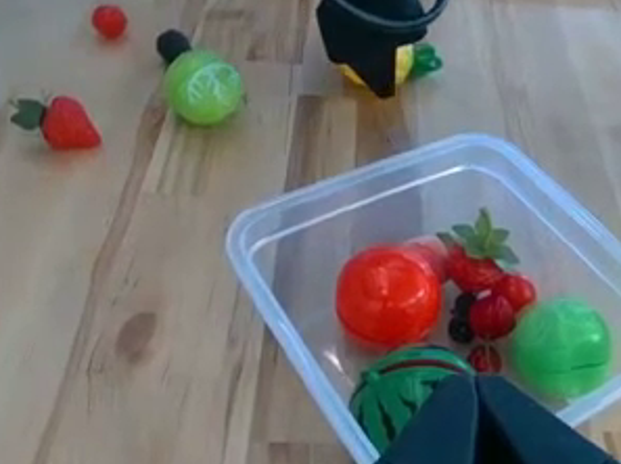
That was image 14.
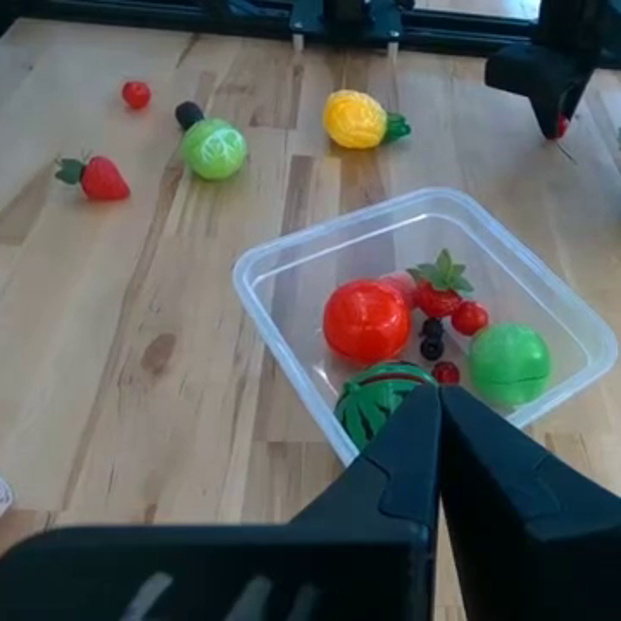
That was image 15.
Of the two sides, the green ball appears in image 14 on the right.
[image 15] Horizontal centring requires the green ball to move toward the left.
